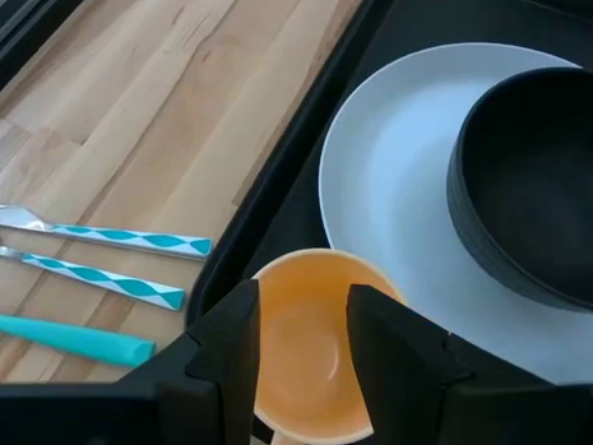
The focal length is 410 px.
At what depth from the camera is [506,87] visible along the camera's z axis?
10.34 inches

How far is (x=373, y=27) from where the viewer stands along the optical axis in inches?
14.54

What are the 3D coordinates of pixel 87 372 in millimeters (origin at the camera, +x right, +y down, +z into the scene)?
(-137, 98, 258)

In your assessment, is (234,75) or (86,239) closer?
(86,239)

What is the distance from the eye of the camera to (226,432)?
62 millimetres

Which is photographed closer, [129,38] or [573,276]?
[573,276]

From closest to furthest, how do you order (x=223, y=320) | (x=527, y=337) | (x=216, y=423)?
1. (x=216, y=423)
2. (x=223, y=320)
3. (x=527, y=337)

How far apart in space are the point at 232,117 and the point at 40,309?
0.20 meters

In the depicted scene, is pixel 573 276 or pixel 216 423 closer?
pixel 216 423

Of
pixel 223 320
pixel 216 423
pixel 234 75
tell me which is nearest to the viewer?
pixel 216 423

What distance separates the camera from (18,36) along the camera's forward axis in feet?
1.10

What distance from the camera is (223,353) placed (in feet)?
0.22

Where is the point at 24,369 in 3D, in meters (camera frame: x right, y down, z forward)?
(-0.179, 0.097, 0.256)

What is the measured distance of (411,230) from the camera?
11.91 inches

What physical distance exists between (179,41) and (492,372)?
37.5 cm

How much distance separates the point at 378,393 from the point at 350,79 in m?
0.31

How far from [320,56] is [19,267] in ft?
0.96

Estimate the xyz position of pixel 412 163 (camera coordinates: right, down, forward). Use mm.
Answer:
(87, -45, 322)

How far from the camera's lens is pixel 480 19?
0.38 meters

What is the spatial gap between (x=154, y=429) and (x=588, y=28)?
476 mm

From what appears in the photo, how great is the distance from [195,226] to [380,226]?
0.13 m

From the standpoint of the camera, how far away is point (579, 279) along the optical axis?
278 mm

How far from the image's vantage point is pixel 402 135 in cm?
32.9
